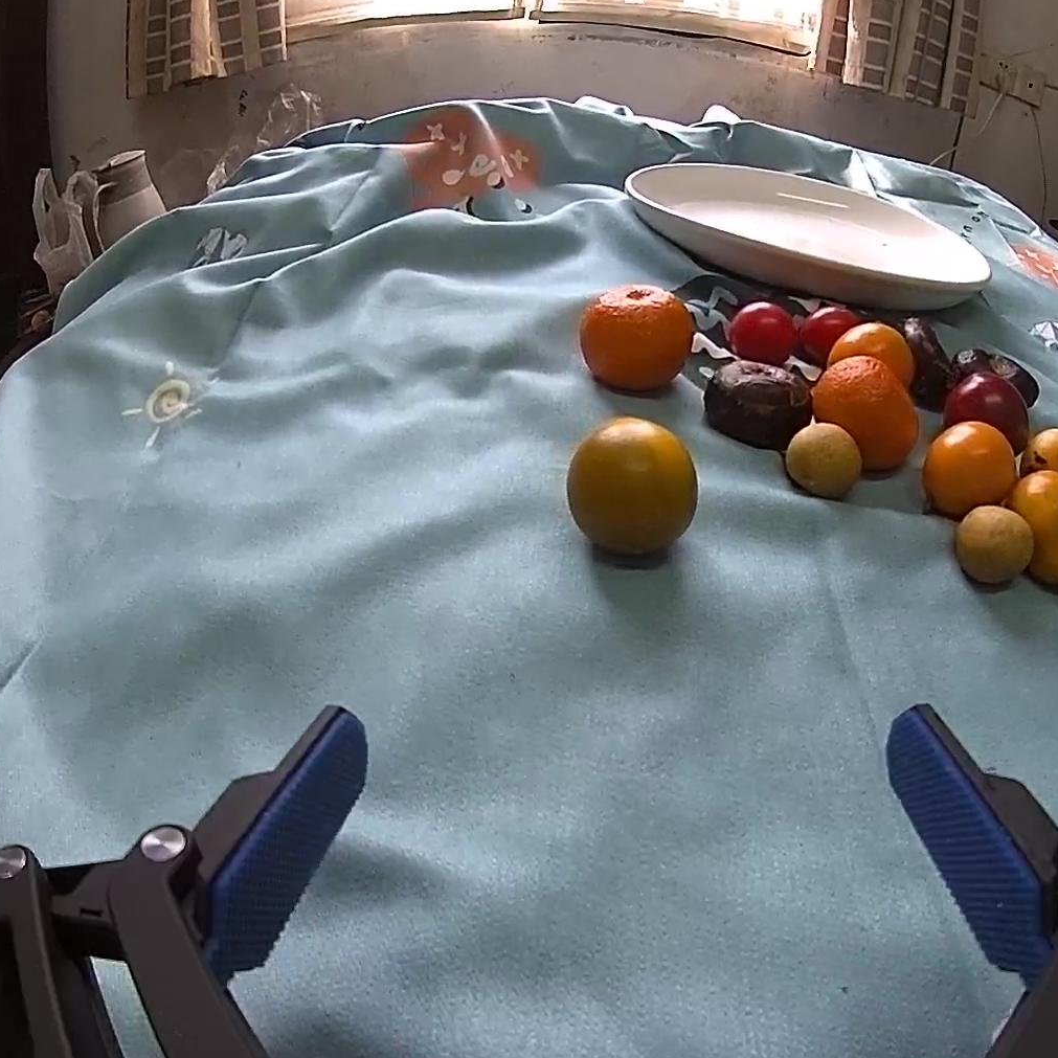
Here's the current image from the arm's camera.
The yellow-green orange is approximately 37 millimetres in width.
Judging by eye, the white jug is 645 millimetres from the camera.
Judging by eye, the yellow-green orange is 175 millimetres from the camera.
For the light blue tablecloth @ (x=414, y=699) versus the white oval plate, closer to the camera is the light blue tablecloth.
